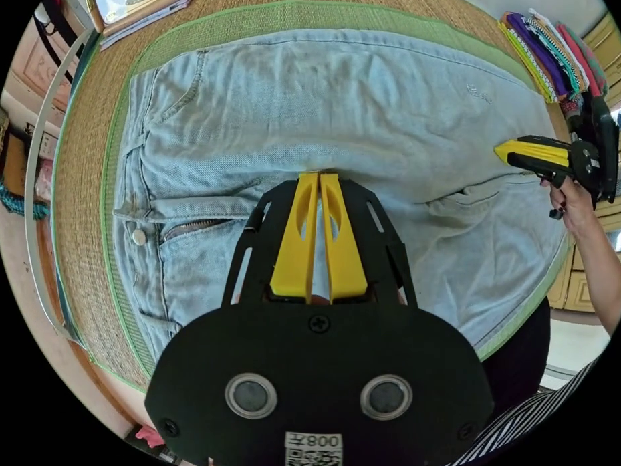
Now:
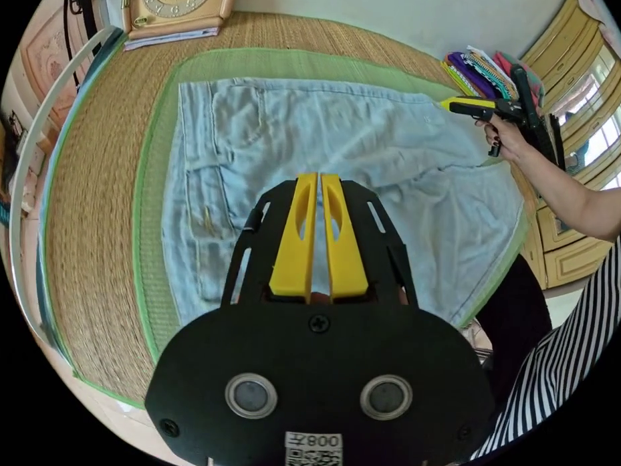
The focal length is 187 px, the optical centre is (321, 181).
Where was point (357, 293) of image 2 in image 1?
on the gripper
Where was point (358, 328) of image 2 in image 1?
on the gripper
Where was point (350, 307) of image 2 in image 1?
on the gripper
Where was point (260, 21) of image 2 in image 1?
out of view
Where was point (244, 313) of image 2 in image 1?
on the gripper
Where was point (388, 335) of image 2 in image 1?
on the gripper
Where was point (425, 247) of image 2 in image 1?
hidden
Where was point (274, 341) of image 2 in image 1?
on the gripper
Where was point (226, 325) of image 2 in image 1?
on the gripper
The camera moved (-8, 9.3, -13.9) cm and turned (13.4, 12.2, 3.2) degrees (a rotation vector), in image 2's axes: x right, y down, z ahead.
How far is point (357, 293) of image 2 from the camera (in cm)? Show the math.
Match in image 1: it moves with the camera, so can't triangulate
Depth by eye ≈ 6.1 cm
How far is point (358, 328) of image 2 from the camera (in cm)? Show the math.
Match in image 1: it moves with the camera, so can't triangulate
Depth by eye ≈ 4.5 cm
